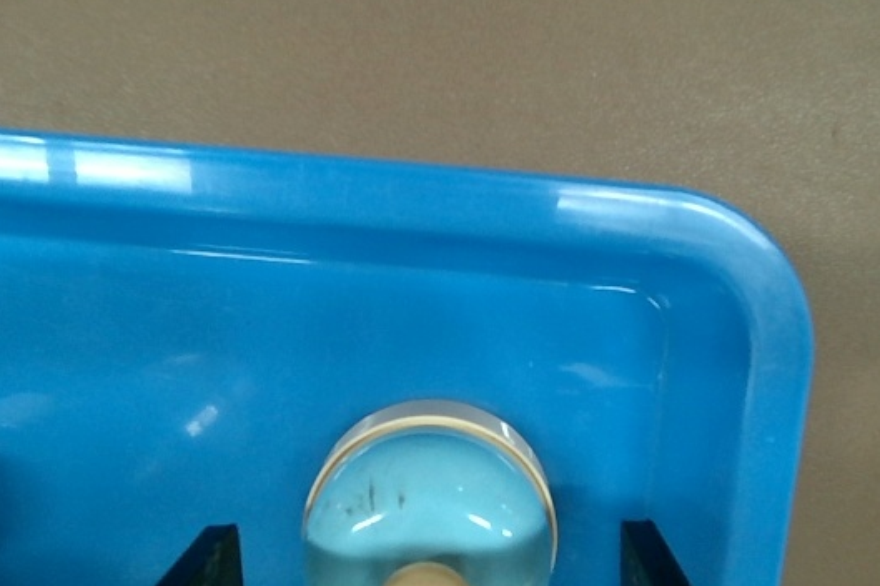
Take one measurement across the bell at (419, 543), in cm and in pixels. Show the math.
Physical size ≈ 5.9 cm
Edge pixels: (306, 555), (557, 529)
Size in pixels = √((557 - 306)² + (555 - 529)²) = 252 px
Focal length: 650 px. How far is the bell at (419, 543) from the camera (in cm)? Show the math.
Distance from the camera = focal length · physical size / size in pixels = 650 · 5.9 / 252 = 15.2 cm
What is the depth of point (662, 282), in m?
0.15
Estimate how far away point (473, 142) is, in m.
0.17
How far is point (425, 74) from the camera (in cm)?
16.4
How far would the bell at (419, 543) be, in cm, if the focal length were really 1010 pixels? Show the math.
Distance from the camera = focal length · physical size / size in pixels = 1010 · 5.9 / 252 = 23.6 cm
